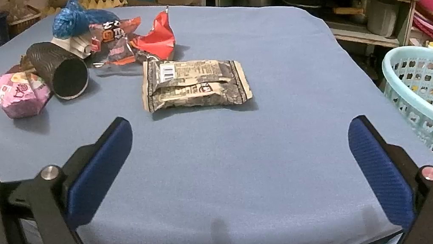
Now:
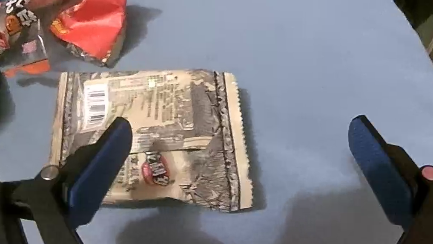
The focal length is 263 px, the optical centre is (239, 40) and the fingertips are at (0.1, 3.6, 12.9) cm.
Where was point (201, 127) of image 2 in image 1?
[225, 75]
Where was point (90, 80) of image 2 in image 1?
[163, 64]
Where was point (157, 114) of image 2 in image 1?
[203, 72]
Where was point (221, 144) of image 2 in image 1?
[235, 81]
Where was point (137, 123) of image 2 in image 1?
[194, 75]
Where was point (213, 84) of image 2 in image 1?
[228, 64]
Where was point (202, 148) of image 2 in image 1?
[227, 81]
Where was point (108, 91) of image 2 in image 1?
[174, 68]
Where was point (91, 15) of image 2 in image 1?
[155, 39]
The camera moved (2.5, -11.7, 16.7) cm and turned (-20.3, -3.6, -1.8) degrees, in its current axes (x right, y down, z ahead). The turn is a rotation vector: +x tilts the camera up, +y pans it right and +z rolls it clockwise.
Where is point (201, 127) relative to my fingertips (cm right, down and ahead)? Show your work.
Same point in image 1: (225, 75)
Lens distortion: small
Corrected for the turn = (225, 75) rotated by (20.3, 3.6, 1.8) degrees = (242, -20)
Disparity in y = -20 - 127 = -147 px
Pixels from centre = -20 - 40 = -60 px
Depth = (focal length · move down - pixels from centre · move ahead) / disparity = (263 · (-11.7) - (-60) · 16.7) / (-147) = (-3077.1 - (-1002)) / (-147) = -2075.1 / (-147) = 14.1 cm
Right of the camera ≈ -2.1 cm
Down from the camera ≈ 4.9 cm
Offset = (right, down, depth) - fingertips = (-2.1, 4.9, 14.1) - (0.1, 3.6, 12.9) = (-2.2, 1.3, 1.2) cm
Between the fingers? maybe
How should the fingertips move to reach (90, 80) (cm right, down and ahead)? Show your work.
Same point in image 1: (163, 64)
Lens distortion: noticeable, but triangulation still works here
Corrected for the turn = (163, 64) rotated by (20.3, 3.6, 1.8) degrees = (179, -33)
Disparity in y = -33 - 80 = -113 px
Pixels from centre = -33 - 40 = -73 px
Depth = (focal length · move down - pixels from centre · move ahead) / disparity = (263 · (-11.7) - (-73) · 16.7) / (-113) = (-3077.1 - (-1219.1)) / (-113) = -1858 / (-113) = 16.4 cm
Right of the camera ≈ -10.6 cm
Down from the camera ≈ 2.9 cm
Offset = (right, down, depth) - fingertips = (-10.6, 2.9, 16.4) - (0.1, 3.6, 12.9) = (-10.7, -0.7, 3.5) cm
Between the fingers? no
